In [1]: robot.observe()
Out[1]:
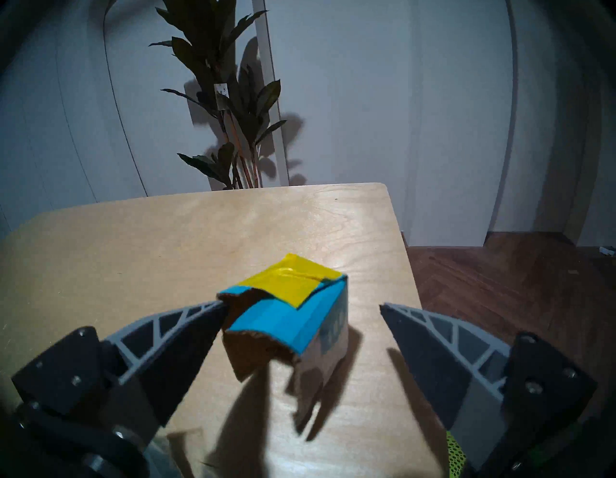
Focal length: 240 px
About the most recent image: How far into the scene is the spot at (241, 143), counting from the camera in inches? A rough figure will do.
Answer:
~52 inches.
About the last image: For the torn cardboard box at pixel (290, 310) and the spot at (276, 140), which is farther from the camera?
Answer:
The spot at (276, 140).
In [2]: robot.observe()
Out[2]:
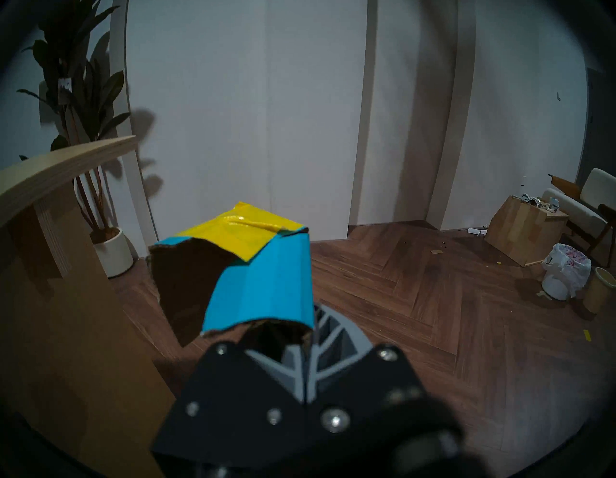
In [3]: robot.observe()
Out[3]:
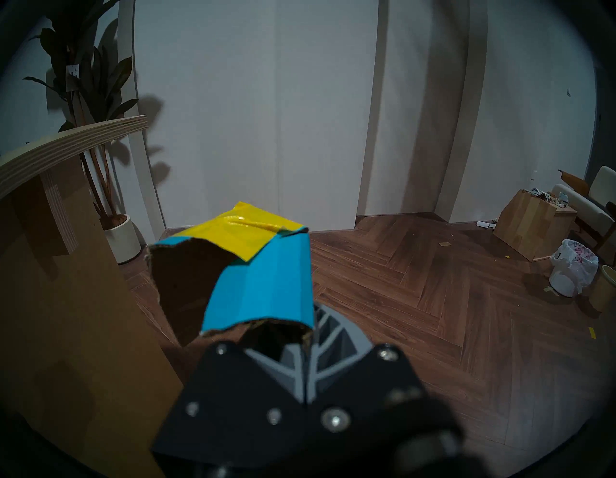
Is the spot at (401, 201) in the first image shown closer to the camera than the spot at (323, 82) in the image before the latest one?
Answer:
Nope.
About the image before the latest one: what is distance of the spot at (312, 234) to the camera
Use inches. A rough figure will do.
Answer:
~61 inches.
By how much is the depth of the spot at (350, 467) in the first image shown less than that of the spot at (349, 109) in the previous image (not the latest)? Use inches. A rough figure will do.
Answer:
45 inches.
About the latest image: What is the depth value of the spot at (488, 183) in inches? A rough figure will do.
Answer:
~65 inches.
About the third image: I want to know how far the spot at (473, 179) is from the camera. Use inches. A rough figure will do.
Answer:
~63 inches.
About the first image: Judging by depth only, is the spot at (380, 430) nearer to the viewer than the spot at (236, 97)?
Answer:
Yep.
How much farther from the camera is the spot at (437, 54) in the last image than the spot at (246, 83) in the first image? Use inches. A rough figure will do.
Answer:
7 inches.
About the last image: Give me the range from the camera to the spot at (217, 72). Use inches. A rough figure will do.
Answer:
~46 inches.
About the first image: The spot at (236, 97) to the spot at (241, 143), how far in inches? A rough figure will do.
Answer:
~10 inches.
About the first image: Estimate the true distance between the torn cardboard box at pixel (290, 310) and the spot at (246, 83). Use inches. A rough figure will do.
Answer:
~53 inches.
